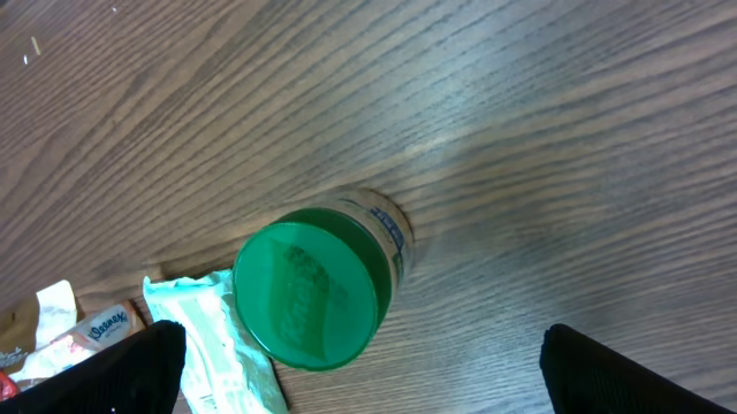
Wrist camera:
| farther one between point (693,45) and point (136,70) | point (136,70) |
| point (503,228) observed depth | 8.0 in |
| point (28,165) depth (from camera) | 11.7 in |
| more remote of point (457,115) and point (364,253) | point (457,115) |
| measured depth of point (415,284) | 8.8 in |
